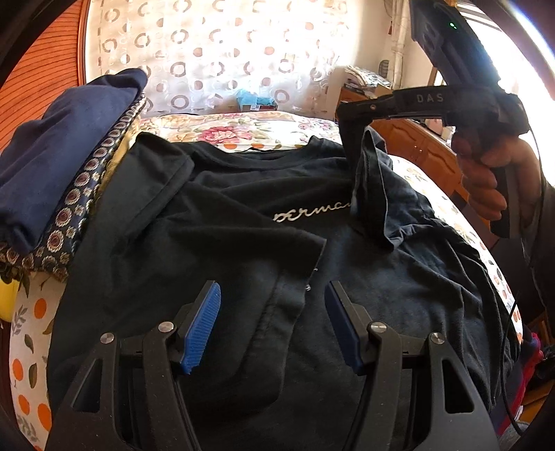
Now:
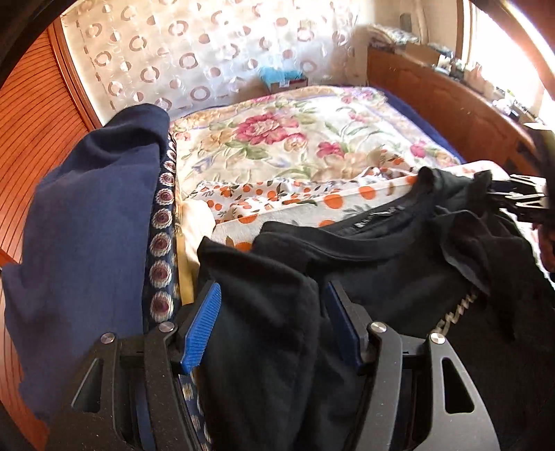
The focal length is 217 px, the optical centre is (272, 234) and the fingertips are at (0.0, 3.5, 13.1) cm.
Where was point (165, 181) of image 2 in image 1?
[129, 114]
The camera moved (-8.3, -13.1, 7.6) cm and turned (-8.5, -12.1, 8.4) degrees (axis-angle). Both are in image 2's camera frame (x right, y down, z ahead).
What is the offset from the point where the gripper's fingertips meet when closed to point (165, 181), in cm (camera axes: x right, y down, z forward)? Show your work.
In image 1: (129, 114)
Lens distortion: too large to triangulate
Estimated depth ≈ 14.3 cm
Right of the camera ≈ -7.9 cm
Down from the camera ≈ -3.9 cm
From the fingertips = (right, down, depth) - fingertips = (-7.9, -3.9, 14.3) - (0.0, 3.5, 13.1) = (-7.9, -7.4, 1.2) cm
If I closed now, would that point be between the fingertips? no
